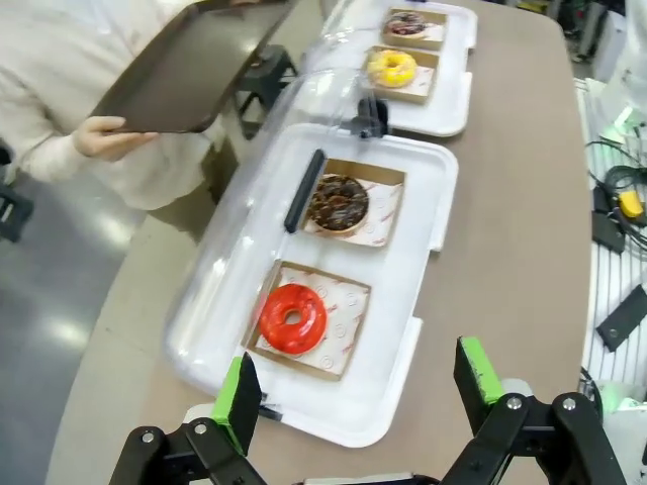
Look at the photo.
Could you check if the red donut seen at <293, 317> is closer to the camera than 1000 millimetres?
Yes.
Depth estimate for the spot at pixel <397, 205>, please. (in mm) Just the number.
532
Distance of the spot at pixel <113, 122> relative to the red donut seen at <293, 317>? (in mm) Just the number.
373
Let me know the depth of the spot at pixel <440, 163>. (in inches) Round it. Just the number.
21
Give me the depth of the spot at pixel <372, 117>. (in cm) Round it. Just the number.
54
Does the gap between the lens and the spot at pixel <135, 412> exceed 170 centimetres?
No.
